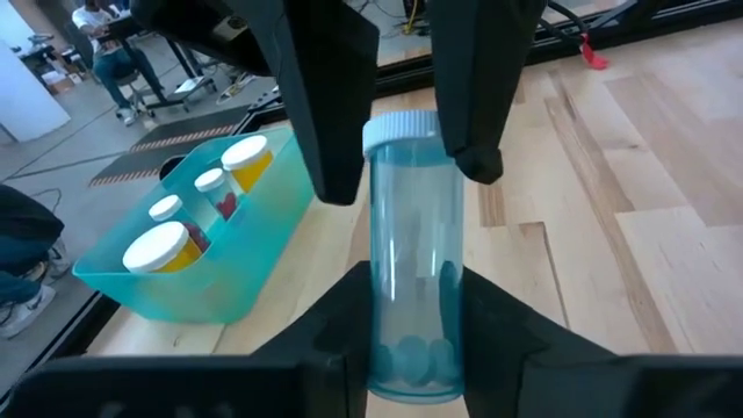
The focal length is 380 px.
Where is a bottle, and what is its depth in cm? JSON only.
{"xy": [416, 186], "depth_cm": 8.1}
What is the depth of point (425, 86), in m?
0.49
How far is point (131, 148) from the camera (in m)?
3.42
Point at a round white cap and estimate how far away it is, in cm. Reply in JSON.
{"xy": [406, 125], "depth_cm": 8.0}
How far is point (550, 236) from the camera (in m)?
0.25
